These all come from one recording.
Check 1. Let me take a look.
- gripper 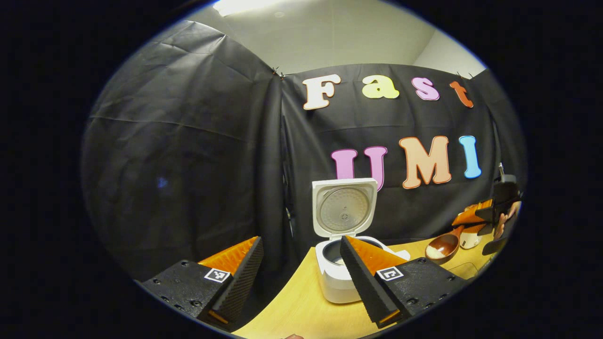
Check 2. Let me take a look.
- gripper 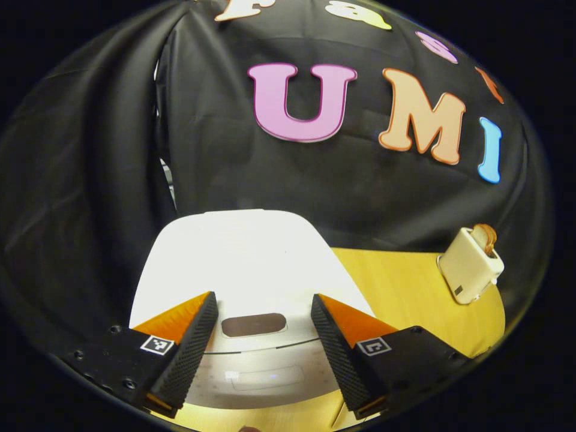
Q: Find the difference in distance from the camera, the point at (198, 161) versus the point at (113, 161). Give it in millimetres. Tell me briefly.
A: I'd say 210 mm.
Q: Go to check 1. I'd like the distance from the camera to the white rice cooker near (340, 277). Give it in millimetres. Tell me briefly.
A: The white rice cooker near (340, 277) sits about 248 mm away.
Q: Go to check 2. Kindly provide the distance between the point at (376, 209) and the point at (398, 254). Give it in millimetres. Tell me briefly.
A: Around 179 mm.
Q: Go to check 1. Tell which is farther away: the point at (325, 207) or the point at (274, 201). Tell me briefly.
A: Looks like the point at (274, 201).
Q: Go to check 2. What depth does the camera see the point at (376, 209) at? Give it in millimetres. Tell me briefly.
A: 592 mm or so.
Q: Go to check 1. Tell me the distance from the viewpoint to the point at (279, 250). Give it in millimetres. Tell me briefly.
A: Somewhere near 729 mm.
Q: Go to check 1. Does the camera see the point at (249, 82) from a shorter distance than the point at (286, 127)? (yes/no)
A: Yes.
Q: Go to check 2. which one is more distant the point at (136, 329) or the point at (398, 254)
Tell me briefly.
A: The point at (398, 254) is further.
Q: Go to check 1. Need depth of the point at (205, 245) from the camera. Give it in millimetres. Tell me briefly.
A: The point at (205, 245) sits about 365 mm away.
